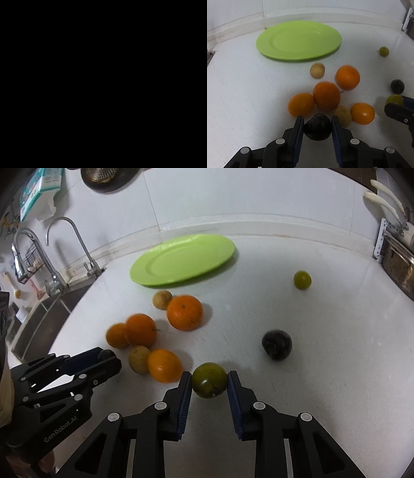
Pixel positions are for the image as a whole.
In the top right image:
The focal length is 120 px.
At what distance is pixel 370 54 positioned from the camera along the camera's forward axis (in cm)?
27.4

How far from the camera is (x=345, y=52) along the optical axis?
0.894 feet

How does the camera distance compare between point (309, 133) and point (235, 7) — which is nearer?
point (309, 133)

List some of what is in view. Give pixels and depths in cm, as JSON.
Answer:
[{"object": "white kitchen counter", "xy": [241, 93], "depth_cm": 18.6}, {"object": "bare lime-green plate", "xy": [299, 40], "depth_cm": 29.3}]

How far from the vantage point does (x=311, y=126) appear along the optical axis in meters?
0.113

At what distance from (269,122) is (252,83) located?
8.7 cm

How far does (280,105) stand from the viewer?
17.3cm

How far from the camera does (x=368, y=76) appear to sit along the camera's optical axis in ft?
0.720

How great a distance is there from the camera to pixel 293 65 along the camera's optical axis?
236 mm

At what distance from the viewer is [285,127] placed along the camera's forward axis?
15.0 cm

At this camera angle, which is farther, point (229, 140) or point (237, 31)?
point (237, 31)

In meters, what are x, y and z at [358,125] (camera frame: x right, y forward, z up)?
(0.068, 0.152, -0.058)

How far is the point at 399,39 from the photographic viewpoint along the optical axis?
392mm

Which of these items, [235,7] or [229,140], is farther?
[235,7]

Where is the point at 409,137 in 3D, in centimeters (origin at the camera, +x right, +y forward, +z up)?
(16.1, 13.0, -8.6)

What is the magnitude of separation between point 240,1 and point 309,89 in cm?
37.9

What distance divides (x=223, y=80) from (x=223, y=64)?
0.064 meters

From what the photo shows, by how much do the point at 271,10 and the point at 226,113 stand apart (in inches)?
13.89
